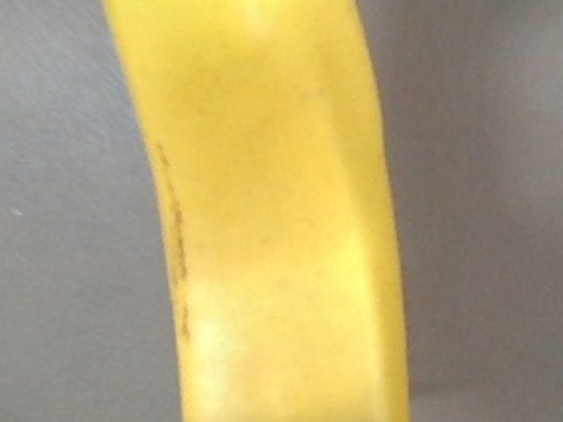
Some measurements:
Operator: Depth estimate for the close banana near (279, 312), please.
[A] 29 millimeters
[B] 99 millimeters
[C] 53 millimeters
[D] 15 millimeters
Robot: [B]
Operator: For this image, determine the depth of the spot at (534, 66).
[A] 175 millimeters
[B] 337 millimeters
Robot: [A]
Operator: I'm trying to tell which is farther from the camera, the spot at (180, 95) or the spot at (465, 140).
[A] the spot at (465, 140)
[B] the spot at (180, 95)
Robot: [A]
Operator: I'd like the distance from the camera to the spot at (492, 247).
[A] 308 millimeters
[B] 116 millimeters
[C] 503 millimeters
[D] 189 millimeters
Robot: [D]
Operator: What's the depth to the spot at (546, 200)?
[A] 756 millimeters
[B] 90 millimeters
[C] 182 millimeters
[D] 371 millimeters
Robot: [C]
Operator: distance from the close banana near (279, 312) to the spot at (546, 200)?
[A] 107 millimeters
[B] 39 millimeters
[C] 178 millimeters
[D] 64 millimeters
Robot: [A]
